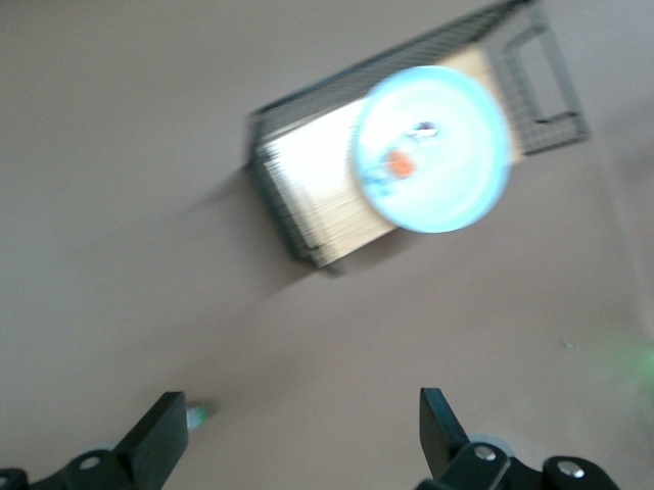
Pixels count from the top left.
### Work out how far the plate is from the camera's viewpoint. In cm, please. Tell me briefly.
The plate sits 45.2 centimeters from the camera.

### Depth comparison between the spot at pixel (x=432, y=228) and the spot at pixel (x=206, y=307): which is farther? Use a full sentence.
Ranking the spot at pixel (x=432, y=228) and the spot at pixel (x=206, y=307) by depth, the farther comes out as the spot at pixel (x=206, y=307).

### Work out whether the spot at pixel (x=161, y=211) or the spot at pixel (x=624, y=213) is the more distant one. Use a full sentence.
Of the spot at pixel (x=161, y=211) and the spot at pixel (x=624, y=213), the more distant from the viewpoint is the spot at pixel (x=624, y=213).

